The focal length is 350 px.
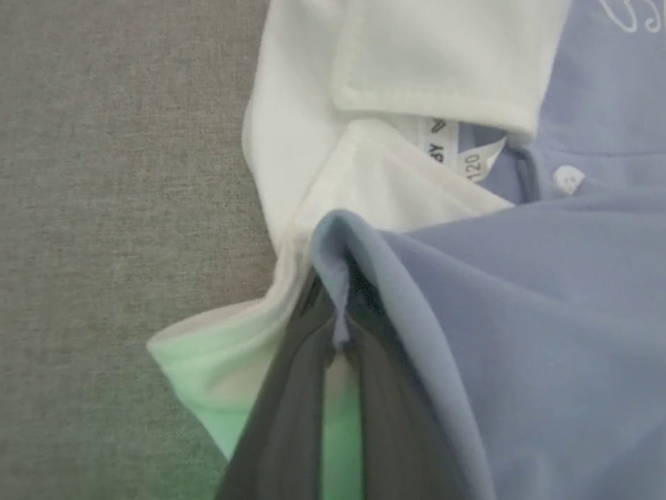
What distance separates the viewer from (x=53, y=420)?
0.093 metres

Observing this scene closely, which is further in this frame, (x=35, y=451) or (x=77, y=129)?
(x=77, y=129)

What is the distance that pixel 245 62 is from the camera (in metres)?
0.121

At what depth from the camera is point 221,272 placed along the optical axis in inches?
4.03

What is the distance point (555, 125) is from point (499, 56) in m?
0.037

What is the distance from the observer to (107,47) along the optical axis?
0.124 m

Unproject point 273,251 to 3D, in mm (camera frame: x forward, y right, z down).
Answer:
(104, -18, 0)

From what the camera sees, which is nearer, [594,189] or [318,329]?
[318,329]

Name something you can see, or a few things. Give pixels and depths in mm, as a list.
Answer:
- neck label [452,148]: 104 mm

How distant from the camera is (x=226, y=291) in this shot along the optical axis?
101 millimetres

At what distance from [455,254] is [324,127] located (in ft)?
0.181

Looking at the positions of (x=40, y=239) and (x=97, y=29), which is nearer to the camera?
(x=40, y=239)

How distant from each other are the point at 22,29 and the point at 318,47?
0.129 m

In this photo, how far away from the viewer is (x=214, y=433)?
3.55 inches

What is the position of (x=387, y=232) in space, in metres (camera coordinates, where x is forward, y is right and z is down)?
(0.096, 0.015, -0.005)

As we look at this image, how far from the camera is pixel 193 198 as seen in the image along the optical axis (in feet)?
0.354

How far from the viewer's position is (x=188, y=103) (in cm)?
11.7

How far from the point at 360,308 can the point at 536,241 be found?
56 millimetres
